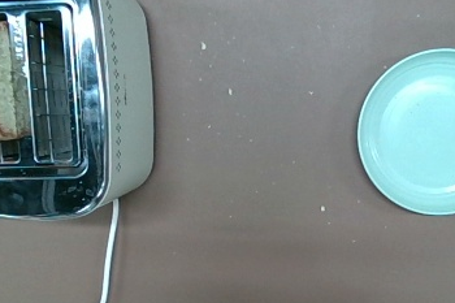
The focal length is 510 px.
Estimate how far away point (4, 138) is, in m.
0.447
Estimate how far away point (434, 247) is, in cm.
63.7
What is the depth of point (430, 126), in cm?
61.0
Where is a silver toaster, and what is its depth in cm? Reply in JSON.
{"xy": [77, 27], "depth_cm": 45.2}
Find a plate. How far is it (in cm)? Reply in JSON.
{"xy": [441, 134], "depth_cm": 61.0}
